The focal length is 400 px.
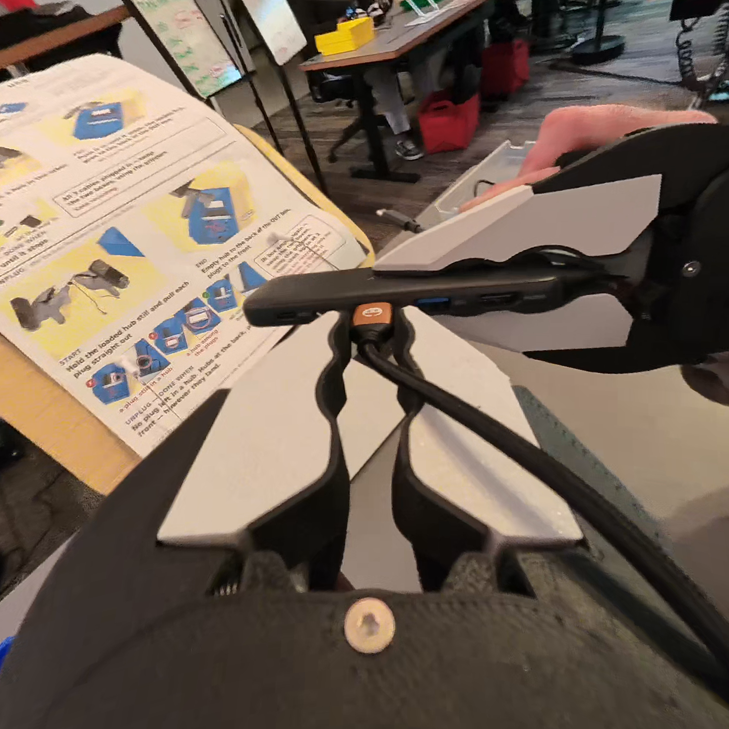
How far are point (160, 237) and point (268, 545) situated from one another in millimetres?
369

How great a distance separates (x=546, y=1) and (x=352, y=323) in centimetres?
459.0

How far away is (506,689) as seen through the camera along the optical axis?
45 mm

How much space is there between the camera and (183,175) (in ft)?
1.250

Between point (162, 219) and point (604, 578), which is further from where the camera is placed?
point (162, 219)

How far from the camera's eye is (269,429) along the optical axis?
8.3 cm

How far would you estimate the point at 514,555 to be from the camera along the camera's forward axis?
0.202 ft

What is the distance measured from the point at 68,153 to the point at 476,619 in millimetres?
480

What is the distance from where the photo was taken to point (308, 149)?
1.694m

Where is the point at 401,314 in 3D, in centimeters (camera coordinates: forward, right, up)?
(11.9, 1.1, 1.5)

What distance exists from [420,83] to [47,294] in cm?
314.2

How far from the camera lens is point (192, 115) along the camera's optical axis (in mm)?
406

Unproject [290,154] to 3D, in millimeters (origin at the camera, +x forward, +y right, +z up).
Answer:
(3578, -676, 1929)

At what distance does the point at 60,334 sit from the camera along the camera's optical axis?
31.6 cm

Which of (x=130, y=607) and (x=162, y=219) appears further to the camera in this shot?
(x=162, y=219)

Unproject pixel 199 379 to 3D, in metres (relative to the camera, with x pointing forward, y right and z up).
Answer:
(0.339, -0.139, -0.011)

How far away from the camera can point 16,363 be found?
0.304 meters

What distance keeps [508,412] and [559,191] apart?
0.293 ft

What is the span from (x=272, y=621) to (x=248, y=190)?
421 millimetres

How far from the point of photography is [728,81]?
212.1cm
